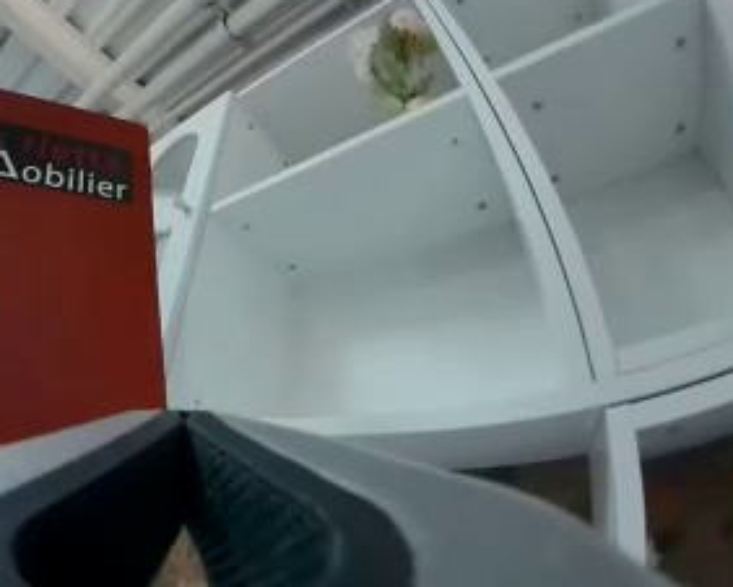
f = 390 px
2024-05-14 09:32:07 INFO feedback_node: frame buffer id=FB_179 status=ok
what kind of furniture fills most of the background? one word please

shelving

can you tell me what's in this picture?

a gripper is in front of mostly empty white shelving, with a red object with white lettering on the left and some pale flowers on an upper shelf.

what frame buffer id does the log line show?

the frame buffer id is FB_179.

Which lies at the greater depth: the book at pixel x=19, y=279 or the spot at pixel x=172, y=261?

The spot at pixel x=172, y=261, it's more distant.

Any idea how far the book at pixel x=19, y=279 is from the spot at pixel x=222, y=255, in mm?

The distance is about 407 mm.

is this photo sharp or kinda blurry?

it's a bit blurry, with soft detail throughout.

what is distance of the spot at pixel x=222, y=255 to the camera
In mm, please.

561 mm, roughly.

